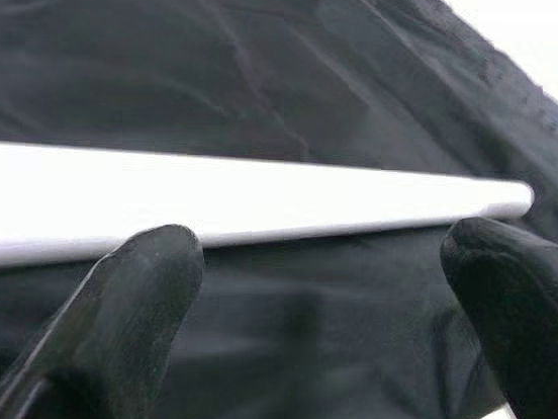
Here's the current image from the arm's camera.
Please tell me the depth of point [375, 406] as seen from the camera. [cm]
15.0 centimetres

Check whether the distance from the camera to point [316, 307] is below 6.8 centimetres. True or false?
false

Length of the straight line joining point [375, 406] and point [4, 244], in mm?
132 millimetres

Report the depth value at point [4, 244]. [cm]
10.6 centimetres

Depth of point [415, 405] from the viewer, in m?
0.157 metres

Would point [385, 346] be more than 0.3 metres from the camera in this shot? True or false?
false

